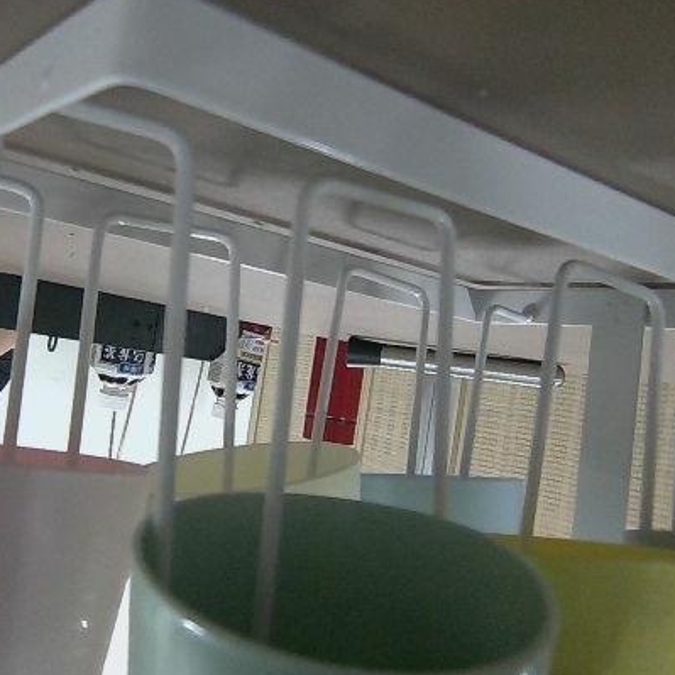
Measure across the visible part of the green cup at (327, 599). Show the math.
Physical size ≈ 6.9 cm
Endpoints: (132, 599), (552, 599)
Apparent size = 552 - 132 = 420 px
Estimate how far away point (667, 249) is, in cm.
17.6
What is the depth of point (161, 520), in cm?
14.2
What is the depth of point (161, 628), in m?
0.119
